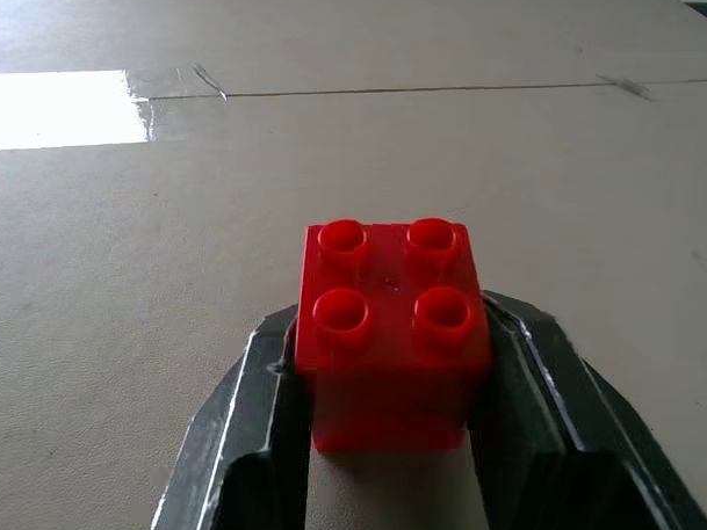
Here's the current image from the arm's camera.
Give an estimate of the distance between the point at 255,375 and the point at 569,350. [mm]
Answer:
Straight line: 45mm.
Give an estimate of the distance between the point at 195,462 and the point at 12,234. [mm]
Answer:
Straight line: 112mm.
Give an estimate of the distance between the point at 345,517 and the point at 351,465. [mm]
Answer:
Straight line: 9mm.
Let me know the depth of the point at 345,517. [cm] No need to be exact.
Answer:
9cm.
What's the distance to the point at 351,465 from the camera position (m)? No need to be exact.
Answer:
Roughly 0.09m.
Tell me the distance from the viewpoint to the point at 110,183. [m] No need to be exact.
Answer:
0.15m.
